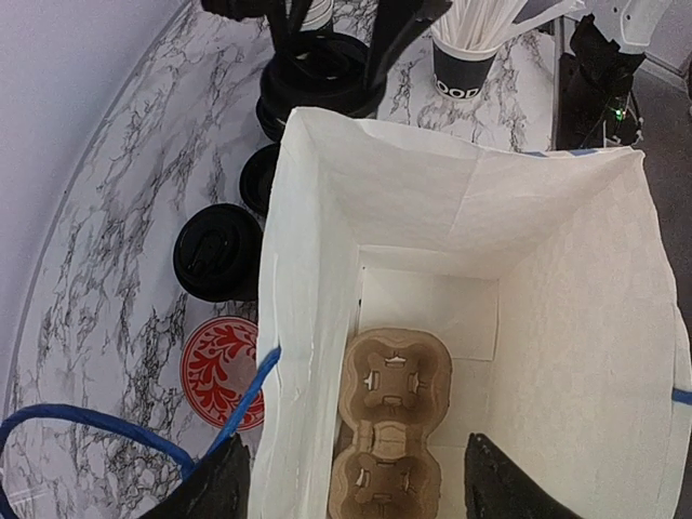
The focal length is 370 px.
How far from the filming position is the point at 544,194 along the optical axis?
169mm

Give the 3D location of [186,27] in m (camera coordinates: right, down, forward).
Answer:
(-0.318, -0.458, 0.545)

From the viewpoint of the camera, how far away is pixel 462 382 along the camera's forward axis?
36.3 cm

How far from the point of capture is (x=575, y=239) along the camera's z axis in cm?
19.2

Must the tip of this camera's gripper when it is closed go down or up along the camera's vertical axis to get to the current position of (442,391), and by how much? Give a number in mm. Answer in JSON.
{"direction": "down", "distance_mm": 64}

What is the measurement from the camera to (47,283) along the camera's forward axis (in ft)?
1.484

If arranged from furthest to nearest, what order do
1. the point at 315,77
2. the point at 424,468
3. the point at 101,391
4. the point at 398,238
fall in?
the point at 101,391
the point at 424,468
the point at 398,238
the point at 315,77

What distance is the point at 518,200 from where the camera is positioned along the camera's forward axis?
0.592 ft

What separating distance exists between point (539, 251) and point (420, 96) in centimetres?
29.3

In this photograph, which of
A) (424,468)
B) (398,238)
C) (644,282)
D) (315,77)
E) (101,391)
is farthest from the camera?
(101,391)

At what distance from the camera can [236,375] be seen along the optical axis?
0.375 meters

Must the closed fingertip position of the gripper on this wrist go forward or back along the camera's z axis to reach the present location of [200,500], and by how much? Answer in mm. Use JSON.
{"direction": "back", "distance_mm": 31}

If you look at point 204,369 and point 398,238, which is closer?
point 398,238

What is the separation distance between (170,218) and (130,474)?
13.92 inches

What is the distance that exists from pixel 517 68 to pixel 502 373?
1.384ft

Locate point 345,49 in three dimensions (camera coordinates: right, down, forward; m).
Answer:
(-0.005, -0.151, 0.222)

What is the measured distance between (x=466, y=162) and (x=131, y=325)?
45.2 cm

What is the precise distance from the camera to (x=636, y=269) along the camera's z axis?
0.132m

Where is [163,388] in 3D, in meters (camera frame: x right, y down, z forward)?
(-0.234, 0.151, 0.395)

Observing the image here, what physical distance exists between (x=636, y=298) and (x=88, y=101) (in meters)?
0.765

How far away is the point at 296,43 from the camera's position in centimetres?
22.2

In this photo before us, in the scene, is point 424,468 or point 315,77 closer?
point 315,77

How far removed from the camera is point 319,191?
177mm

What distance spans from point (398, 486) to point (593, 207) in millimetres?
323

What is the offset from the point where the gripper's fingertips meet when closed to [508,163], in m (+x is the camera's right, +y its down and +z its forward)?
(0.067, -0.098, 0.052)

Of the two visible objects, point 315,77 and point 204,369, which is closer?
point 315,77

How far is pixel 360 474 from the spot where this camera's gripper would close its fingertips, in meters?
0.294
